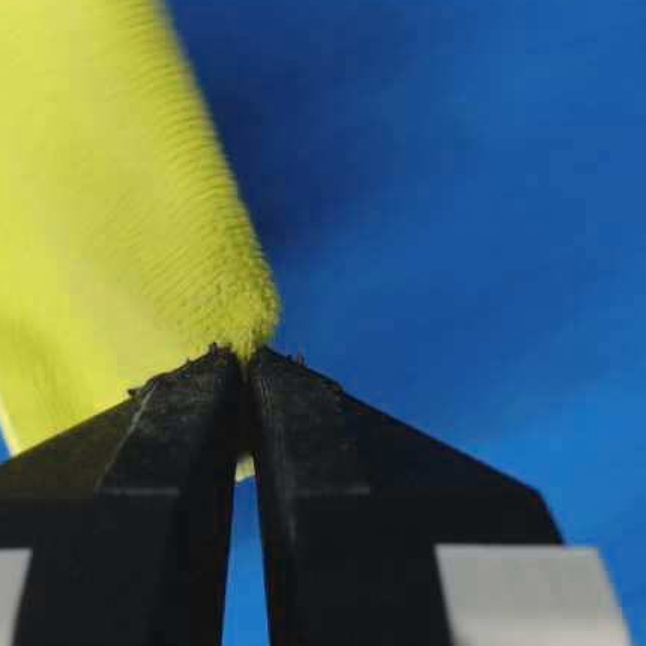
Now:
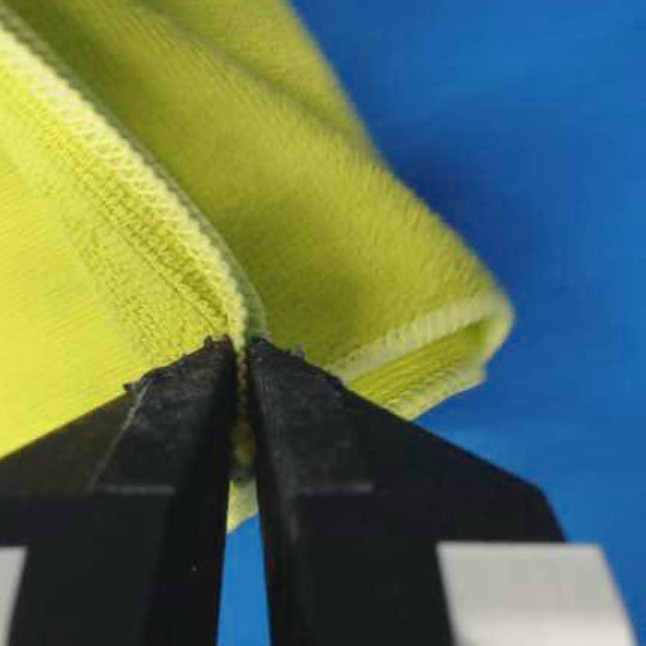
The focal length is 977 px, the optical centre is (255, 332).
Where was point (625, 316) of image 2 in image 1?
[384, 189]
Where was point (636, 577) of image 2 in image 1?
[401, 398]
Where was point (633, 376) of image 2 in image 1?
[392, 237]
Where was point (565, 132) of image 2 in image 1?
[331, 44]
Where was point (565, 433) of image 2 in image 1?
[340, 285]
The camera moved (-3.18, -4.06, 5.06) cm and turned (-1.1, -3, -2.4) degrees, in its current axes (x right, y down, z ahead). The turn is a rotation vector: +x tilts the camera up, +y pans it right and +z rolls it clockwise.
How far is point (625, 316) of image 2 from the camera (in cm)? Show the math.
Match in image 1: (384, 189)
Lens distortion: small
Without the rotation = (384, 189) rotated by (1.1, 3, 2.4) degrees = (443, 175)
Shift in x = 443 - 625 = -182 px
Pixels from centre = 443 - 255 = 188 px
Depth = (focal length * move right - pixels from centre * move ahead) / shift = (977 * (-3.18) - 188 * 5.06) / (-182) = (-3106.86 - 951.28) / (-182) = -4058.14 / (-182) = 22.3 cm
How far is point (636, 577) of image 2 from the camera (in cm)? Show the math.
Match in image 1: (401, 398)
Lens distortion: small
Without the rotation = (401, 398) rotated by (1.1, 3, 2.4) degrees = (451, 387)
Shift in y = 387 - 577 = -190 px
Pixels from centre = 387 - 332 = 55 px
Depth = (focal length * move down - pixels from centre * move ahead) / shift = (977 * (-4.06) - 55 * 5.06) / (-190) = (-3966.62 - 278.3) / (-190) = -4244.92 / (-190) = 22.3 cm
